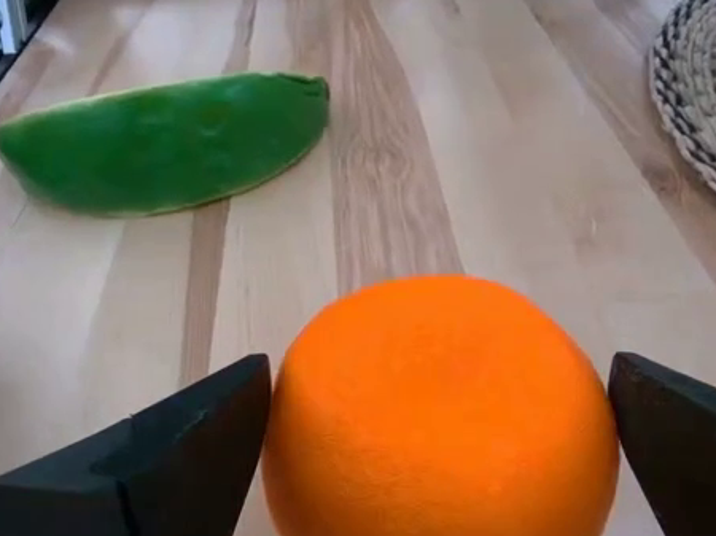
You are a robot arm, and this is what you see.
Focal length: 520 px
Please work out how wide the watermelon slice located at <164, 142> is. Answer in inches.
1.9 in
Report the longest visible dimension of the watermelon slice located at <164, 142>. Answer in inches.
5.3 in
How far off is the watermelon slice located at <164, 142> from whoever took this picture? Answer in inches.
7.9 in
